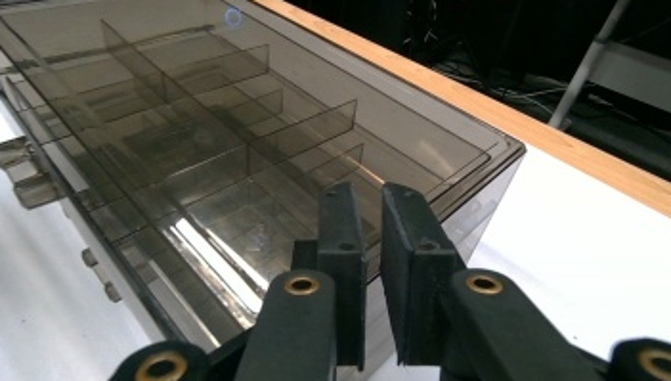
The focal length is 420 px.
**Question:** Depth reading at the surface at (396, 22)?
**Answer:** 5.2ft

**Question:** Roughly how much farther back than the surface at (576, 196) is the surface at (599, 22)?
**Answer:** 4.4ft

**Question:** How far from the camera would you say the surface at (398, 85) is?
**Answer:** 0.7ft

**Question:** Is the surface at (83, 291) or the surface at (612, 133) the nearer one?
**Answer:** the surface at (83, 291)

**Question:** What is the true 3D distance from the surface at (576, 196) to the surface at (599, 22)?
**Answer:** 5.7ft

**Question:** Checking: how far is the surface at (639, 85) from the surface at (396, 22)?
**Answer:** 2.9ft

